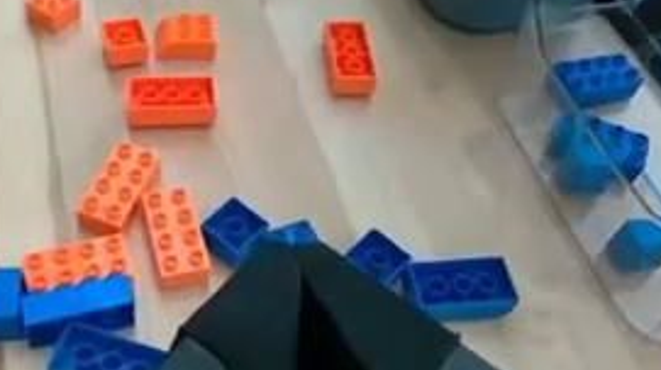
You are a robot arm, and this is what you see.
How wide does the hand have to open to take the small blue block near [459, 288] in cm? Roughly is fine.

Around 4 centimeters, I'd say.

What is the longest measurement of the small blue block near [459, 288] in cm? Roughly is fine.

That's around 7 centimeters.

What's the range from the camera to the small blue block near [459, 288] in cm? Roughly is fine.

Roughly 49 centimeters from the viewpoint.

